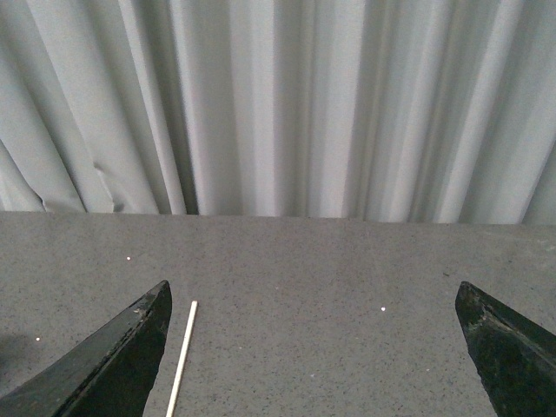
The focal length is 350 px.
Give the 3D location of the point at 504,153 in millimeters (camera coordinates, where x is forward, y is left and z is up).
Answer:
(642, -423, 111)

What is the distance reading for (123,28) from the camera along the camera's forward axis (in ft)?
1.76

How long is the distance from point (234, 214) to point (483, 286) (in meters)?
0.48

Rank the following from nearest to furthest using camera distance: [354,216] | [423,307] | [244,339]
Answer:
1. [244,339]
2. [423,307]
3. [354,216]

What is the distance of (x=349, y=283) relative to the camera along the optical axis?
1.717ft

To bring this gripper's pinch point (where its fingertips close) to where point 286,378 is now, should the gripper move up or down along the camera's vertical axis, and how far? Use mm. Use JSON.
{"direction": "down", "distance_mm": 164}

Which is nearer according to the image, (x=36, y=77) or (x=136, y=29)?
(x=136, y=29)

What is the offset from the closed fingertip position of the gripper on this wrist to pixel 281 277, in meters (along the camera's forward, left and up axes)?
(0.435, 0.003, -0.078)

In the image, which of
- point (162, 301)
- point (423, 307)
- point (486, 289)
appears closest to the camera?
point (162, 301)

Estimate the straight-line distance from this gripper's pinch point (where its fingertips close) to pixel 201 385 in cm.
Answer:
34.1

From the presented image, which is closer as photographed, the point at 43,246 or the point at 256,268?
the point at 256,268

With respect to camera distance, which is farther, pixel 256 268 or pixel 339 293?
pixel 256 268

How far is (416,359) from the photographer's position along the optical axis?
0.41 m

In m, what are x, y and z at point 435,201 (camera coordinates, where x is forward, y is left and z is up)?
(0.698, -0.318, 0.023)

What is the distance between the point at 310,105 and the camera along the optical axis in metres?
0.63

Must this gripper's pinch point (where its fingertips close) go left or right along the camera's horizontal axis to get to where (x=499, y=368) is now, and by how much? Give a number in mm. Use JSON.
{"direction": "right", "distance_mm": 45}

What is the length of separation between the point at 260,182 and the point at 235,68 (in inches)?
8.56

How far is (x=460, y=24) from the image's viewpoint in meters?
0.54

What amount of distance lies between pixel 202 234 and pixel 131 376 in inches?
22.38

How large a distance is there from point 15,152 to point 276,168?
0.48 metres

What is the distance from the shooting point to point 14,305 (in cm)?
48.6

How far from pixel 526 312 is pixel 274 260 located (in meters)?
0.37

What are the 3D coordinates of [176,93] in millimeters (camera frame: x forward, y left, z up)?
(611, 180, 211)

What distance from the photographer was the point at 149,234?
0.64 meters

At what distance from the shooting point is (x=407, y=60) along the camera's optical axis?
22.08 inches

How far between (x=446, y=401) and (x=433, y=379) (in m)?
0.03

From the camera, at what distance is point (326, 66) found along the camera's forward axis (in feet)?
1.91
